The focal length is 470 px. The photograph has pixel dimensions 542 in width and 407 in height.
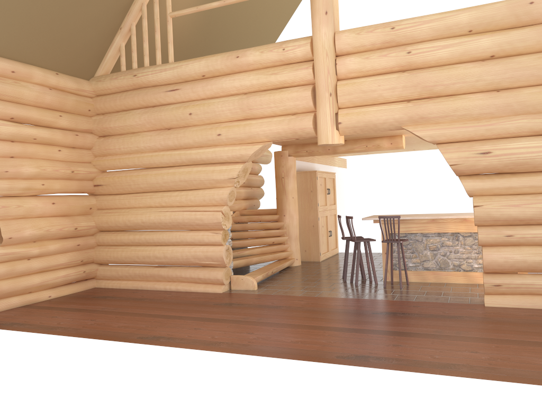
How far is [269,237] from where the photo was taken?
38.3ft

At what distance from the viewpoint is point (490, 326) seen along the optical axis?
5.90 meters

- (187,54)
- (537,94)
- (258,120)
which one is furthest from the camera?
(187,54)

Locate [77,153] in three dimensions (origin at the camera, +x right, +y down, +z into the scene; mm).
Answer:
(-3983, -1016, 9637)

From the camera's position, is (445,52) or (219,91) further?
(219,91)

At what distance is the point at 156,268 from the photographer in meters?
9.47

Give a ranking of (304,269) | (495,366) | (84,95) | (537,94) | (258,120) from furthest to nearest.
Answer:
(304,269)
(84,95)
(258,120)
(537,94)
(495,366)

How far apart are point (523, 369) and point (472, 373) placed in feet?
1.66

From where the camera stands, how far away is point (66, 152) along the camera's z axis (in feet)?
30.8

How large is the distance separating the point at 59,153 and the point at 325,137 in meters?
5.25

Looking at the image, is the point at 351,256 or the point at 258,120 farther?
the point at 351,256

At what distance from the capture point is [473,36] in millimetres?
7080

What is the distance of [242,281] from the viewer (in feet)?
29.4

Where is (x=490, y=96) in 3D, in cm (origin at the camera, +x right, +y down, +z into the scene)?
(325, -158, 693)

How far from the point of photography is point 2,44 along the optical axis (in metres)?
8.04

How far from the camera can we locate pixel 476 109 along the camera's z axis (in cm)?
700

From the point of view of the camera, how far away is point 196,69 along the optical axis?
895cm

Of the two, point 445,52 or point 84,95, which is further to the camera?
point 84,95

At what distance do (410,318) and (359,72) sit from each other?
401cm

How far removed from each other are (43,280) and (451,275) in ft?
25.0

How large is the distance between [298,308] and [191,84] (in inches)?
186

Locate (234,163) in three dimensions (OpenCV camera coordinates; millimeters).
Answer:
(-693, -753, 8839)

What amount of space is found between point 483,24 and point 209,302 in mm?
6160
